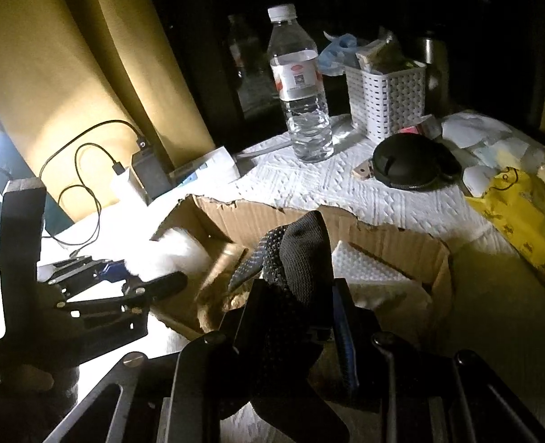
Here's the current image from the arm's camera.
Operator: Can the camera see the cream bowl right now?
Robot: No.
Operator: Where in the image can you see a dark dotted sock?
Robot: (298, 261)
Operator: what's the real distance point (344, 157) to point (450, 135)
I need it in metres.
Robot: 0.163
